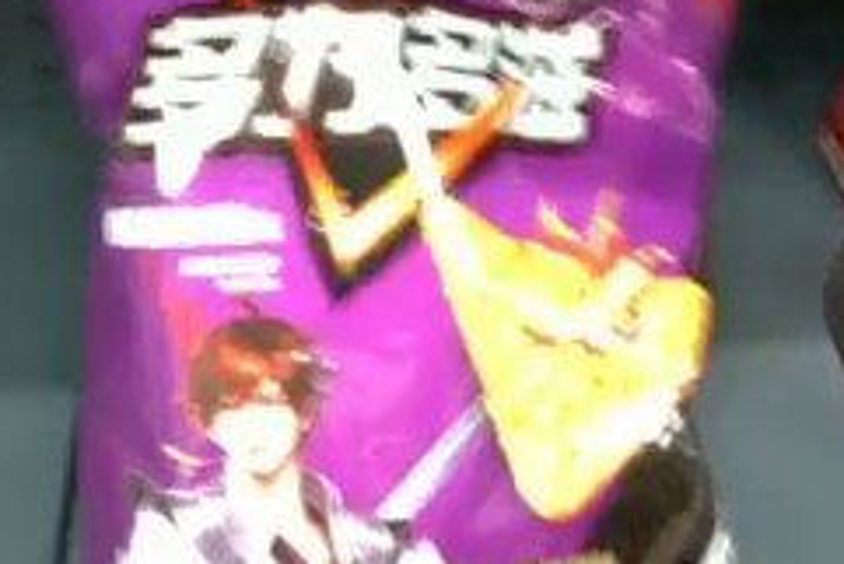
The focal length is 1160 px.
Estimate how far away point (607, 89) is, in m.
0.305
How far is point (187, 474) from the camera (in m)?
0.288
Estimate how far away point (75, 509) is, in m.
0.380
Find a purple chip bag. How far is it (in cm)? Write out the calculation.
Location: (393, 8)
Endpoints: (95, 255), (698, 240)
Size in pixels = √((698 − 95)² + (255 − 240)²) = 603 px
Real size ≈ 15.6 cm
Distance = focal length × real size / size in pixels = 1160 × 15.6 / 603 = 30.0 cm
